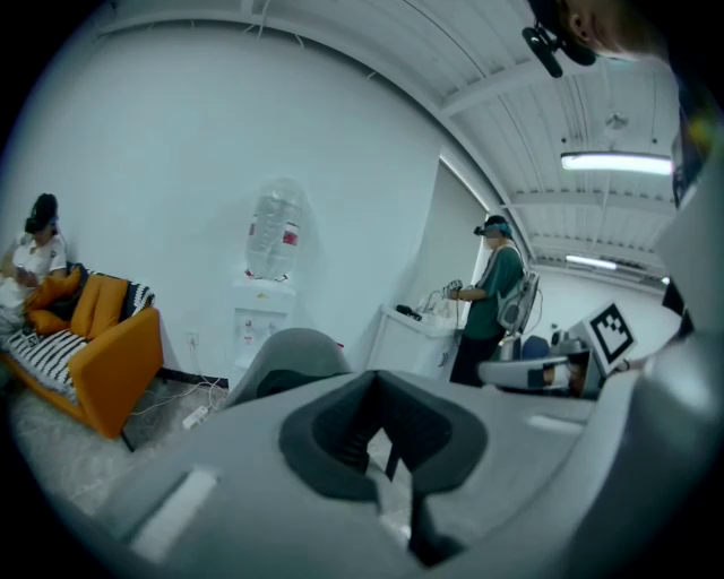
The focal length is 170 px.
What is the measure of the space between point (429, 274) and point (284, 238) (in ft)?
5.254

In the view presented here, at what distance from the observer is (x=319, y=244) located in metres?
1.135

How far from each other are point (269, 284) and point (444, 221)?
2067 millimetres

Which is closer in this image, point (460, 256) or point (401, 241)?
point (401, 241)

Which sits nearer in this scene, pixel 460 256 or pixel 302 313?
pixel 302 313

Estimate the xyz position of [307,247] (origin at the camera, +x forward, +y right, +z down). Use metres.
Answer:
(1.091, -0.408, -0.279)

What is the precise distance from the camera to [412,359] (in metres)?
1.213

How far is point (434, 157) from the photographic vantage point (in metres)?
1.586

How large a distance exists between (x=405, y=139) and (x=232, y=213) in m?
1.639

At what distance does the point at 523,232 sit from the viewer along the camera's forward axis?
10.541 ft

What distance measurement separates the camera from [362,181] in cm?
121.9

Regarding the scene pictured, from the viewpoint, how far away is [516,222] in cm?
294.1

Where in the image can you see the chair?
[298,348]

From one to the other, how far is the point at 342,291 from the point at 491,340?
1.221 metres

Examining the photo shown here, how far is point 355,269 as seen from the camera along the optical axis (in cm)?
132.7

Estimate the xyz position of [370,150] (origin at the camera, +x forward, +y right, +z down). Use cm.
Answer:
(119.6, 2.0, -114.8)

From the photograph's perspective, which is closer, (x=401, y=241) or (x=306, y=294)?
(x=306, y=294)

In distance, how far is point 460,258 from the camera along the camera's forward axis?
2.363m
